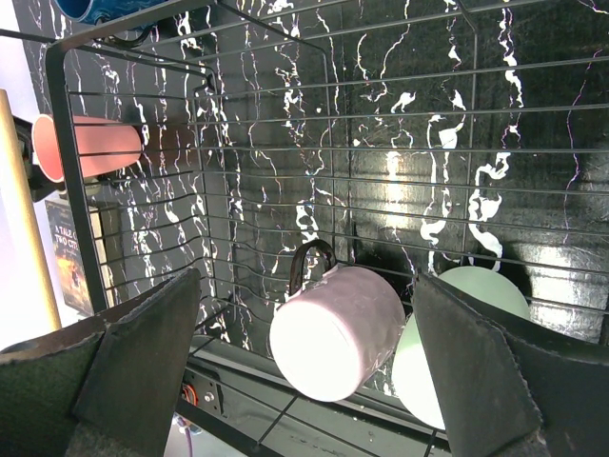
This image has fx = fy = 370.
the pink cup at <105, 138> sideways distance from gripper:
24.8 cm left
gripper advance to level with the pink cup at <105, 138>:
30.2 cm
